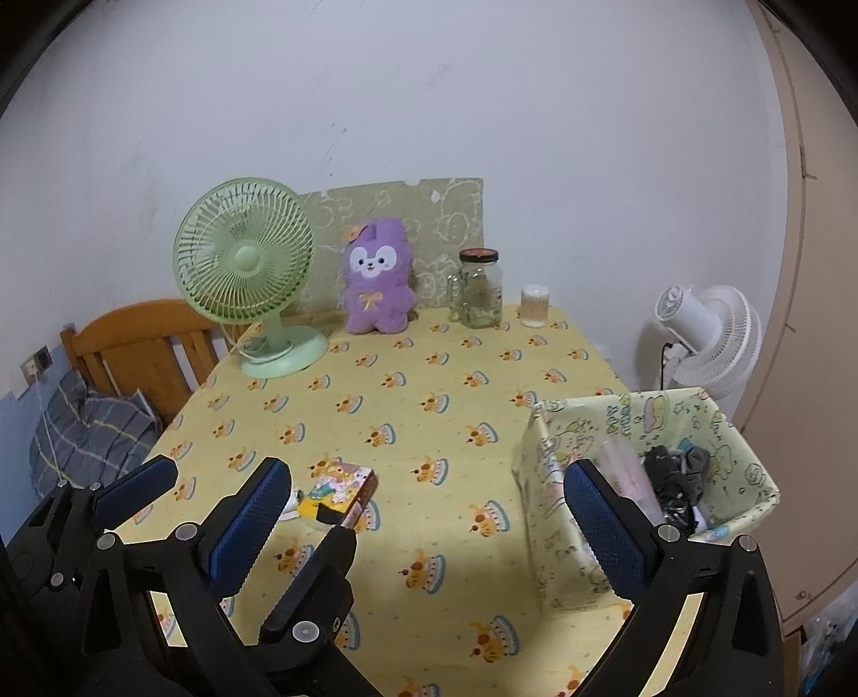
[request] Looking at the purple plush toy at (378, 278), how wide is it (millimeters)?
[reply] It's about 129 millimeters across.
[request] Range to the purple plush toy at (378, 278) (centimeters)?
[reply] That's 58.1 centimeters.
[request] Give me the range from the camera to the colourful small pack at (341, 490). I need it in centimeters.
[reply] About 28.7 centimeters from the camera.
